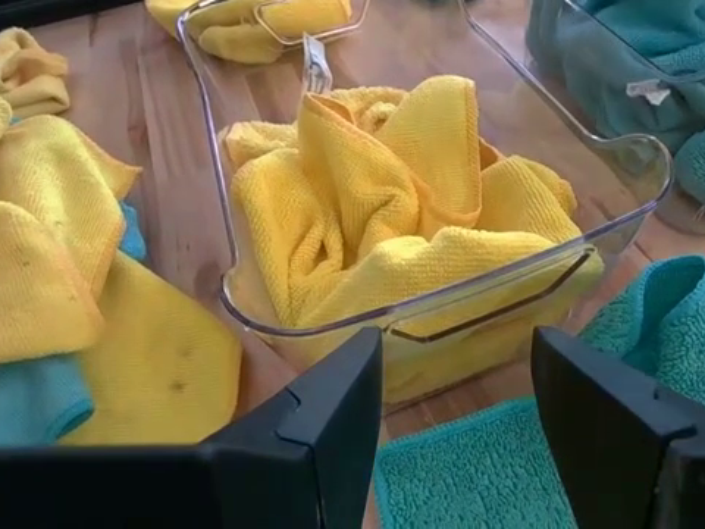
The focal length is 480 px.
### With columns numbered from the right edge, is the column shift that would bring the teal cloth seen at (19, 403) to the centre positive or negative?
negative

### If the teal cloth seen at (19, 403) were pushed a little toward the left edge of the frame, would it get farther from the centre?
yes

